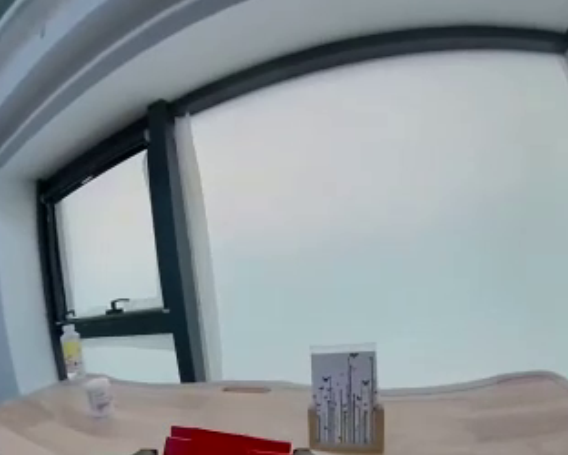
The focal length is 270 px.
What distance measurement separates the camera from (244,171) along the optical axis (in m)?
1.041

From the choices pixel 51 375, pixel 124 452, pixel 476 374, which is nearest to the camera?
pixel 124 452

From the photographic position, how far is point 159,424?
1.226ft

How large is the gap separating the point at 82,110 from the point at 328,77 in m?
0.931

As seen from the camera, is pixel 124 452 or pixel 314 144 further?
pixel 314 144

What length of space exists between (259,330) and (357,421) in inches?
26.20

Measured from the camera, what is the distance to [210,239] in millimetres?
1037

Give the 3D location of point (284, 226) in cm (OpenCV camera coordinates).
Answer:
(0.3, -0.4, 97.3)

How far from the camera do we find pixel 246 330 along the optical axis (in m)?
0.944

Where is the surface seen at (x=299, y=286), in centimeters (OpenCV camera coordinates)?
(5.5, 19.6, 92.6)

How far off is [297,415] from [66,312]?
1.432 meters

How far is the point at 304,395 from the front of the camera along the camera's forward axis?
0.488 m

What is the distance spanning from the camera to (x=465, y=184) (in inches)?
34.11

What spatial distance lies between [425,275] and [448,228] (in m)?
0.166

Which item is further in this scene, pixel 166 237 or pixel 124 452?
pixel 166 237

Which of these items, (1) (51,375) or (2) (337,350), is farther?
(1) (51,375)

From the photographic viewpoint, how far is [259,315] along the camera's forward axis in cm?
94.1

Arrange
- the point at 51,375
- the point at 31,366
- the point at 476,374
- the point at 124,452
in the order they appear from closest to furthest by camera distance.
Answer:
the point at 124,452 < the point at 476,374 < the point at 31,366 < the point at 51,375

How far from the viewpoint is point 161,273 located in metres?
0.958

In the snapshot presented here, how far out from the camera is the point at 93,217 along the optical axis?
46.78 inches

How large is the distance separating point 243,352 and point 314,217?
1.791 ft

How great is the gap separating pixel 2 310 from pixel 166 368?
36.50 inches

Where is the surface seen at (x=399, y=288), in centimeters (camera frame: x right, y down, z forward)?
(37.0, 17.6, 85.4)
